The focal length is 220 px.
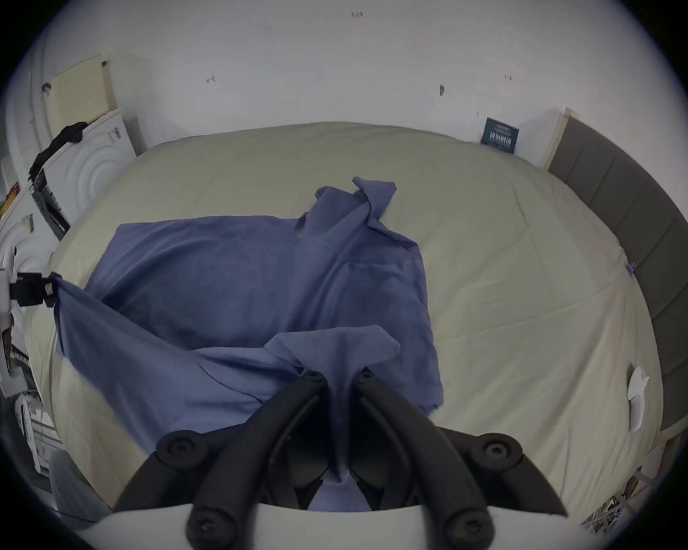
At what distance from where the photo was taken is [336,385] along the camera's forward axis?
0.306 ft

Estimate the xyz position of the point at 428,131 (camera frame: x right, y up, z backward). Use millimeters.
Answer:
(316, 529, -647)

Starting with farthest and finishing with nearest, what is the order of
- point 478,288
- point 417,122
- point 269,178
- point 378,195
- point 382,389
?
point 417,122
point 269,178
point 378,195
point 478,288
point 382,389

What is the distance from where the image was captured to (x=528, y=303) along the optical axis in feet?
0.723

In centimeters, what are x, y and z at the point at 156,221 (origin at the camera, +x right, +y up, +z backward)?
(-37.3, 10.3, -31.5)

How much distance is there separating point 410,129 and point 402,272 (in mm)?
675

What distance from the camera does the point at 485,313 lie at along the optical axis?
0.216m

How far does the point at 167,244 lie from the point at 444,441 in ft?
1.253

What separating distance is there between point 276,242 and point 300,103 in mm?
771

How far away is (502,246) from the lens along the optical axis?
0.281 m

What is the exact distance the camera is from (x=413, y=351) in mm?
189

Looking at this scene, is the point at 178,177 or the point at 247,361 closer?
the point at 247,361

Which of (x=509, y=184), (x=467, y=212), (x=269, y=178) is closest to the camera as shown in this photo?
(x=467, y=212)

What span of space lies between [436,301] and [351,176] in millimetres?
285

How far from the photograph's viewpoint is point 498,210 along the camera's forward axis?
33.8cm

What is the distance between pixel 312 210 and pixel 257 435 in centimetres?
25.0

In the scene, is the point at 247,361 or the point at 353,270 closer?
the point at 247,361

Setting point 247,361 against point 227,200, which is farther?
point 227,200

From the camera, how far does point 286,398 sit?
7.4 centimetres

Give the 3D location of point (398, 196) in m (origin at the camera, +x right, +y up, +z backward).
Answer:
(0.092, 0.133, -0.345)

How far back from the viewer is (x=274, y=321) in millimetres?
204

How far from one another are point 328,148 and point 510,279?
18.97 inches

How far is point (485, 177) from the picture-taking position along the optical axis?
0.426 metres
